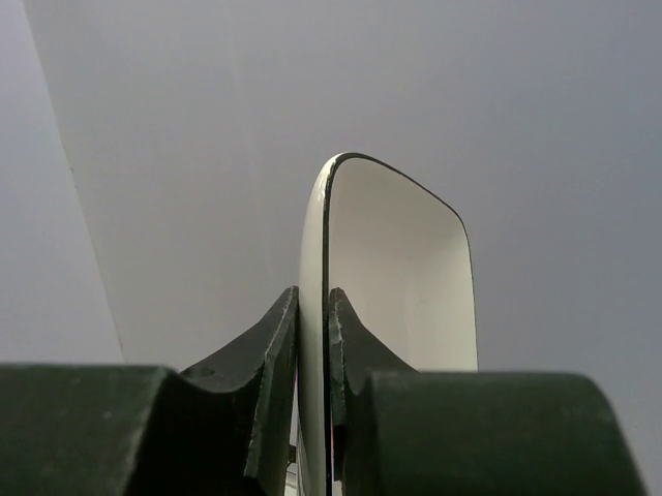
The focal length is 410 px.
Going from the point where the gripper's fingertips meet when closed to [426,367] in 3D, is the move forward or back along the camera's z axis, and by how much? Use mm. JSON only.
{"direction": "forward", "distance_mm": 65}

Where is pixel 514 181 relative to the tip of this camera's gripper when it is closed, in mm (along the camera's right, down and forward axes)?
(182, -86, 236)

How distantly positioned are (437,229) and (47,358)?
0.717 m

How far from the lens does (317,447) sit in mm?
106

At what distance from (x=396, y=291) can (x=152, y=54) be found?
529 mm

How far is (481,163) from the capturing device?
1.301ft

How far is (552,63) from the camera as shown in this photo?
1.138ft

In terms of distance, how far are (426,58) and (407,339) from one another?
12.01 inches

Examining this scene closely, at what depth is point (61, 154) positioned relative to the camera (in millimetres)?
674

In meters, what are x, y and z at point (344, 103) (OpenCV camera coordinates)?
(0.015, -0.166, 0.446)

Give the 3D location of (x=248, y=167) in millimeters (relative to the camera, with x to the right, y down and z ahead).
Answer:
(-108, -113, 529)

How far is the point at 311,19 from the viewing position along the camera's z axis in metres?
0.436

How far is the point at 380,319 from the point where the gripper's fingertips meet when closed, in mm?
52

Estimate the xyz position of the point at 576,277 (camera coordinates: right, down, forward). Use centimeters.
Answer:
(23.3, 2.2, 38.1)

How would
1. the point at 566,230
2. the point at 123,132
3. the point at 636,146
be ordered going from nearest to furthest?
1. the point at 636,146
2. the point at 566,230
3. the point at 123,132

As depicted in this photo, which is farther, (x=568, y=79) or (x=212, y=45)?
(x=212, y=45)

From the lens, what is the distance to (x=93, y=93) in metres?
0.617

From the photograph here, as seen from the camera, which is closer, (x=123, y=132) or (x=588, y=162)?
(x=588, y=162)

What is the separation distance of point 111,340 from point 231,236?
0.377 m

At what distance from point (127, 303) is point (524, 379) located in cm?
79.8

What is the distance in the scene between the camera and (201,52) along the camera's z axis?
511 millimetres

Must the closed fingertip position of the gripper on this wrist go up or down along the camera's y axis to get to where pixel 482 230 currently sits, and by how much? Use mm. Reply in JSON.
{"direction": "up", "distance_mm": 40}

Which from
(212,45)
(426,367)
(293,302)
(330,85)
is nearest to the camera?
(293,302)

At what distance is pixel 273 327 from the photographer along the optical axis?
10.4cm

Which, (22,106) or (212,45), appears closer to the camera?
(212,45)

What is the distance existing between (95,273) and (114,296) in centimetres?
5.2

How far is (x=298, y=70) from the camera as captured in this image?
0.459 metres
